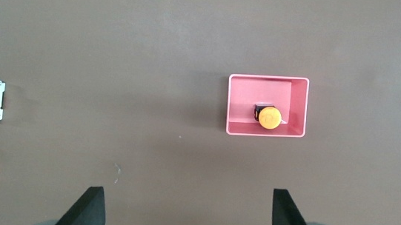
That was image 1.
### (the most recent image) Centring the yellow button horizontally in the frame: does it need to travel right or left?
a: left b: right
a

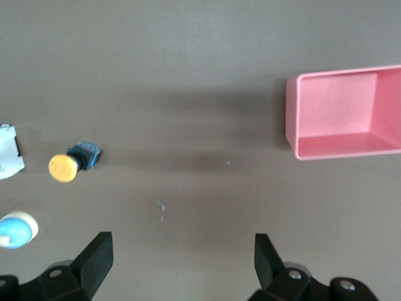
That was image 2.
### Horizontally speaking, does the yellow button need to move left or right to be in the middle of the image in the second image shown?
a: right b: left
a

